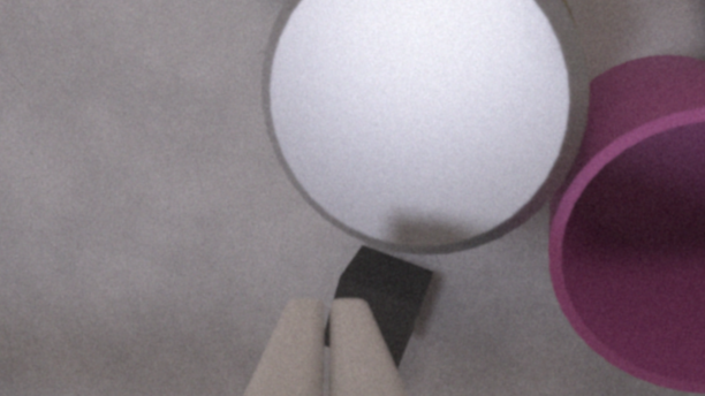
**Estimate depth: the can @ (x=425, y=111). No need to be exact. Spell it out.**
Fourteen centimetres.

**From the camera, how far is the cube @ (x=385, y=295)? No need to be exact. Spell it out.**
Twenty-five centimetres.

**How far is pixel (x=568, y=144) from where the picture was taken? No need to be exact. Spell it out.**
Fourteen centimetres.

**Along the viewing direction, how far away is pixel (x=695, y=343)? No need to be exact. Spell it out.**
Eighteen centimetres.

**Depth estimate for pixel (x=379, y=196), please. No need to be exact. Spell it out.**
Fifteen centimetres.

